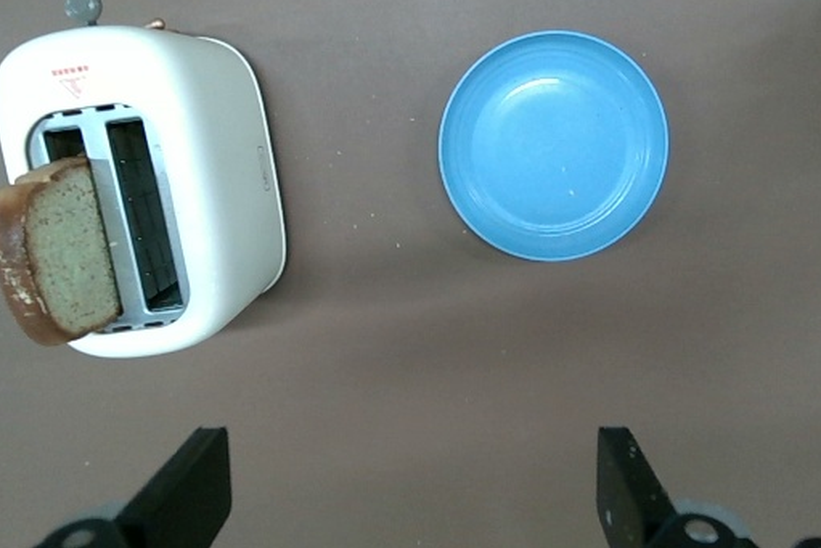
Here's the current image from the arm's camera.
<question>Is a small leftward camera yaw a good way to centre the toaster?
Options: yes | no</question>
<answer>yes</answer>
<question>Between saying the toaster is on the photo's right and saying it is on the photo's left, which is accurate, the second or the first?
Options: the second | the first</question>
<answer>the second</answer>
